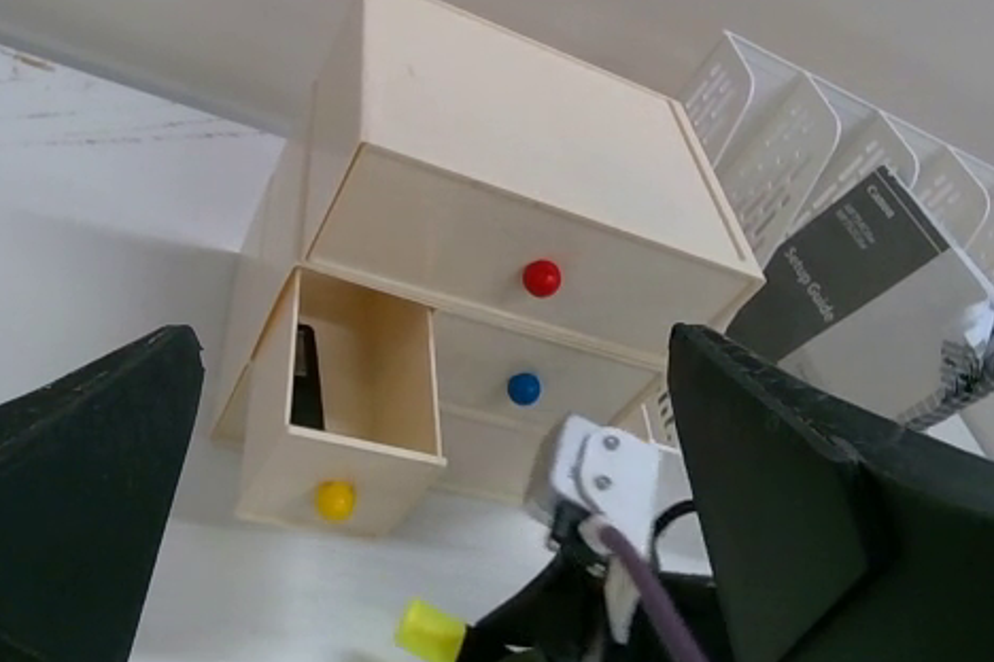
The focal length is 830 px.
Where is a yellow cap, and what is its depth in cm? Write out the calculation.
Pixel: (427, 633)
Opposite edges: (402, 622), (459, 649)
Span in the image = sqrt((459 - 402)^2 + (649 - 622)^2) = 63 px
True span: about 3.2 cm
Distance = focal length * true span / span in the image = 830 * 3.2 / 63 = 42.2 cm
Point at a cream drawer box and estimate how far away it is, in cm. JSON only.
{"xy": [476, 155], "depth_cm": 38.8}
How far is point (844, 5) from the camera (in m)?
0.73
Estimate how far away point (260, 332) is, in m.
0.44
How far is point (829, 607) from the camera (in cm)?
8.3
